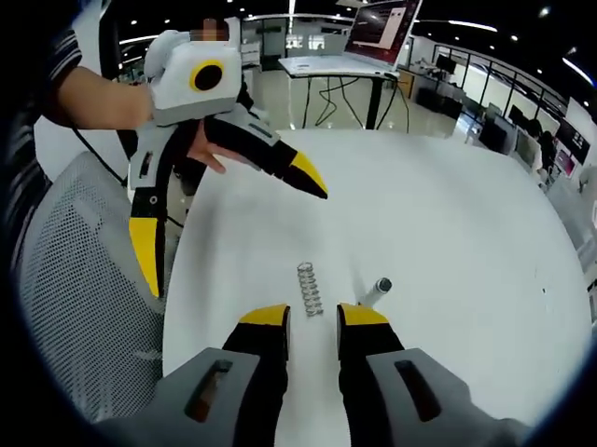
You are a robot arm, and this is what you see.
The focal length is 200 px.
Roughly how far is point [305, 328] from the spring located at [308, 288] in the actual scene?
a. 0.098 m
b. 0.039 m
c. 0.062 m
d. 0.025 m
=> b.
How much distance lies between point [326, 62] and the pin located at [375, 291], point to point?
a. 0.272 m
b. 0.995 m
c. 1.903 m
d. 0.521 m
=> d.
How far does point [201, 204] lie from the point of view of this shot?
a. 0.433 m
b. 0.257 m
c. 0.152 m
=> b.
Estimate how far from the lens the spring located at [308, 288] is.
a. 0.180 m
b. 0.370 m
=> a.
What's the depth of the pin located at [375, 291] in this frame?
a. 0.130 m
b. 0.288 m
c. 0.430 m
d. 0.193 m
=> a.
At what distance from the camera does point [305, 328] appear?
a. 0.157 m
b. 0.048 m
c. 0.284 m
d. 0.086 m
=> a.
